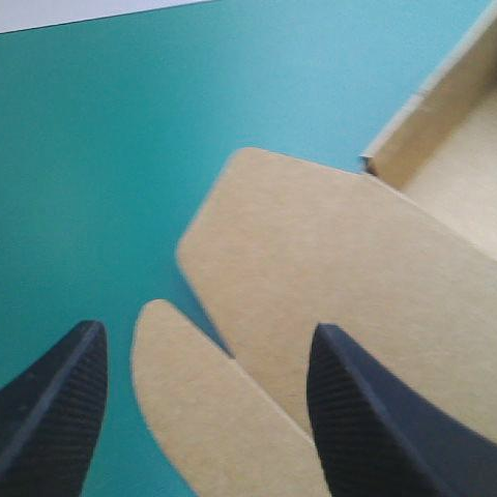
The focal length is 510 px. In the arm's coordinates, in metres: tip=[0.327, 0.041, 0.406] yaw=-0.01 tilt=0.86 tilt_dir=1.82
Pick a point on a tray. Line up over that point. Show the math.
Tray: pixel (473, 165)
Going straight down, the gripper lands at: (316, 440)
Error right in the image ≈ 0.146 m
Error up in the image ≈ 0.210 m
Image right, in the arm's axes = (cos(yaw), sin(yaw)) = (cos(-0.01), sin(-0.01)) = (1.000, -0.010)
Image up, in the arm's axes = (-sin(yaw), cos(yaw)) = (0.010, 1.000)
Move = error right * image right + error up * image up = 0.146 * (1.000, -0.010) + 0.210 * (0.010, 1.000) = (0.148, 0.209) m
Goal = tip + move = (0.327, 0.041) + (0.148, 0.209) = (0.475, 0.250) m
Length of the move = sqrt(0.148^2 + 0.209^2) = 0.256 m
Lined up already (within 0.02 m)? 0.256 >= 0.02, so no
